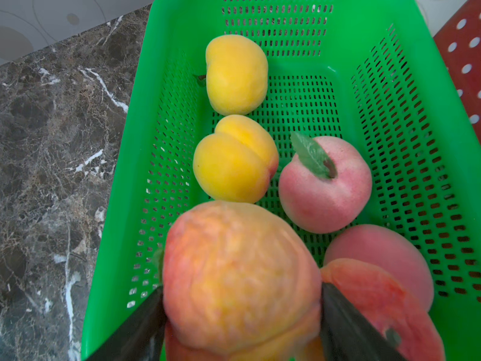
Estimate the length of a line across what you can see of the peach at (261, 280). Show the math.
True size ≈ 6.2 cm
Edge pixels: (163, 280), (320, 280)
Size in pixels = 320 - 163 = 157 px
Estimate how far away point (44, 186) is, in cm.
24.8
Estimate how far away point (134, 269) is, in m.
0.14
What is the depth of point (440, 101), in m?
0.17
